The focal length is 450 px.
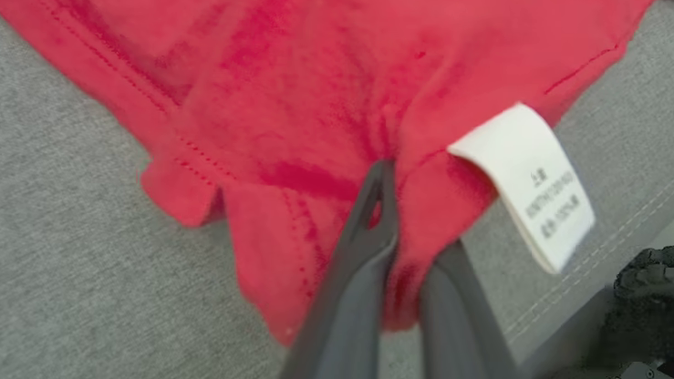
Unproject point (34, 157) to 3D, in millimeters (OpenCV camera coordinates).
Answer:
(-93, -10, 145)

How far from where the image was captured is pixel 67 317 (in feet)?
0.458

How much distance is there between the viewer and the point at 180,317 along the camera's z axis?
0.476 feet

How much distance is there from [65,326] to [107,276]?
1.7 cm

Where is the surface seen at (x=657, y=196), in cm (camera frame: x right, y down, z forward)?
(15.9, 0.4, 20.4)

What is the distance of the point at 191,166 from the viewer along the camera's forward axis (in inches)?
5.52

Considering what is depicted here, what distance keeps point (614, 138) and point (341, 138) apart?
0.455 feet

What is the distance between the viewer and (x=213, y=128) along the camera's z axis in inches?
5.63

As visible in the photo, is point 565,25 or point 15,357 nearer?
point 15,357

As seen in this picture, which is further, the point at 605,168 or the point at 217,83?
the point at 605,168

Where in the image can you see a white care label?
(528, 189)

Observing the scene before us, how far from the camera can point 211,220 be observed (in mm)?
147

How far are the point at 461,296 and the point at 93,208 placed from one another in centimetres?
12.1

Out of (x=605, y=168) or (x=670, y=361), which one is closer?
(x=605, y=168)

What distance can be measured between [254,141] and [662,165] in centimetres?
19.7

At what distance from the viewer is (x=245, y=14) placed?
0.150m

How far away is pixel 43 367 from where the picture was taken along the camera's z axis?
0.448 feet

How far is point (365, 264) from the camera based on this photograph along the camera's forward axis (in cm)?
7.5
